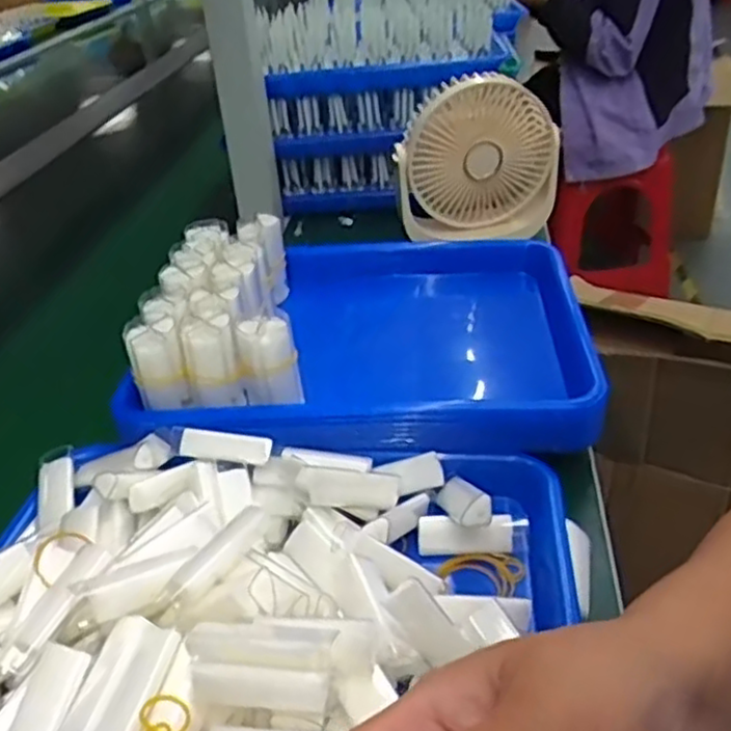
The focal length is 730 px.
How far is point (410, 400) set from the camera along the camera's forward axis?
0.69 metres

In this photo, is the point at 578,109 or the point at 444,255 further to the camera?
the point at 578,109

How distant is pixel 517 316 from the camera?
2.165 feet

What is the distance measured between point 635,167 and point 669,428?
122.6cm

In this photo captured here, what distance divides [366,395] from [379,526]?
11.07 inches

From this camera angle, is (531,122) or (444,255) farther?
(531,122)

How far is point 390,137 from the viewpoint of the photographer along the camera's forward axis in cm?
78.5

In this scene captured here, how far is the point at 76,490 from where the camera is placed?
0.46m

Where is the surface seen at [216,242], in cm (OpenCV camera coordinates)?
(-11.7, -9.7, 57.4)

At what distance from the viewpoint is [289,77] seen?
2.548 feet

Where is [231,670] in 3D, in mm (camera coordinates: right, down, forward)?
(-56, 127, 304)

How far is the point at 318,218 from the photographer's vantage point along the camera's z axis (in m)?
0.85

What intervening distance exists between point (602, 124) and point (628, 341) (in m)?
0.88

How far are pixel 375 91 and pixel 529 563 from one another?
0.56m

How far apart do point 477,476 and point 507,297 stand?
0.24m

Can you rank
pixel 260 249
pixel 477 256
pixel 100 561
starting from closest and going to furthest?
pixel 100 561 → pixel 260 249 → pixel 477 256

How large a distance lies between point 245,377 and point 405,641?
219mm

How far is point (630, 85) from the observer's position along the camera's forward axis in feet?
5.21

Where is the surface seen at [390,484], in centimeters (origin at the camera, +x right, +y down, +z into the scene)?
(1.6, 7.3, 44.7)

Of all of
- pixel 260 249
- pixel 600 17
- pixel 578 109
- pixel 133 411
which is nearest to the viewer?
pixel 133 411

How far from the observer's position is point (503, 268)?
64.7 centimetres

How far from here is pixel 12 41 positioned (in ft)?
5.94

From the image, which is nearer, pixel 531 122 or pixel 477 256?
pixel 477 256
